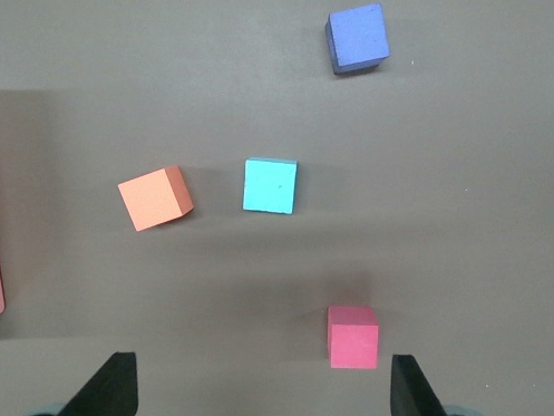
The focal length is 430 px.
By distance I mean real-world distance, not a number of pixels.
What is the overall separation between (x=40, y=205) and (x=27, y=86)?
154 millimetres

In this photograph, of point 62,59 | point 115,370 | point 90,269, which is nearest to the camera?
point 115,370

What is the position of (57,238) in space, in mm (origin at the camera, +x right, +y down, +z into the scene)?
(-295, 40, 590)

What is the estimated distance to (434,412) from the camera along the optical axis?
114mm

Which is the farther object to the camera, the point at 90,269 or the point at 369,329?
the point at 90,269

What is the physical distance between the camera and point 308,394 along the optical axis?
24.33 inches

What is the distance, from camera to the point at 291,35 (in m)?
0.53

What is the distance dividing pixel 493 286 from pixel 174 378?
0.46m

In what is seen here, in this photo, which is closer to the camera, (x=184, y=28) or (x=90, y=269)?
(x=184, y=28)

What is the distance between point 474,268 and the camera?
1.888ft

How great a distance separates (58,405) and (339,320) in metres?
0.42

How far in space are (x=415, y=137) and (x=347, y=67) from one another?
5.20 inches

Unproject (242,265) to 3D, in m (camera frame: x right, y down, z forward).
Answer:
(-0.046, 0.078, 0.587)

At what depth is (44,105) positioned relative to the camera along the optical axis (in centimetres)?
55.9

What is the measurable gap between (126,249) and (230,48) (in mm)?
297

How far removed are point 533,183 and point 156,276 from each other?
0.52 metres

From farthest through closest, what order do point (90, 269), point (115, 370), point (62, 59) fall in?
point (90, 269)
point (62, 59)
point (115, 370)

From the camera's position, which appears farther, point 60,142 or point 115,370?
point 60,142

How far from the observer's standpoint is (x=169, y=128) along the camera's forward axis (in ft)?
1.83

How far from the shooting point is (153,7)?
532mm

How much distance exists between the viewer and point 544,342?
0.59 m

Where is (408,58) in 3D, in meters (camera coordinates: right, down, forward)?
(0.165, -0.187, 0.530)

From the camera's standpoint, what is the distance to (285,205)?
0.51m
